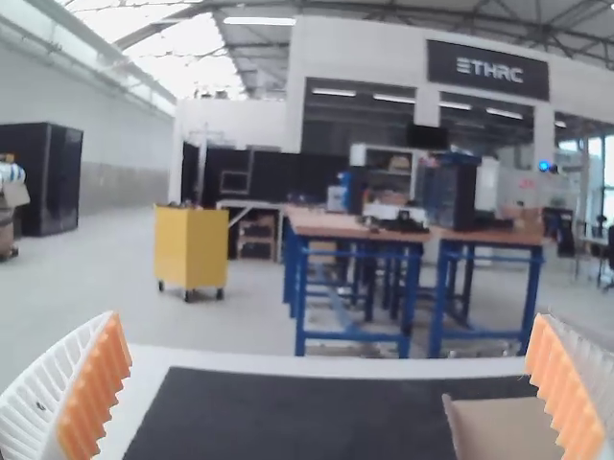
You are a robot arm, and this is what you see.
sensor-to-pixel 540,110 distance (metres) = 7.8
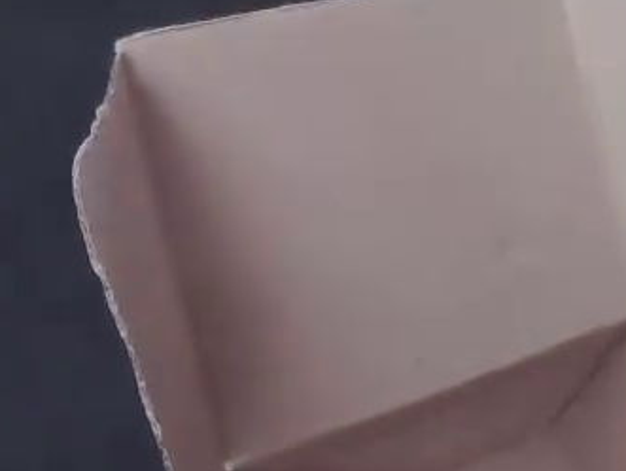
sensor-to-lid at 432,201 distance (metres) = 0.3
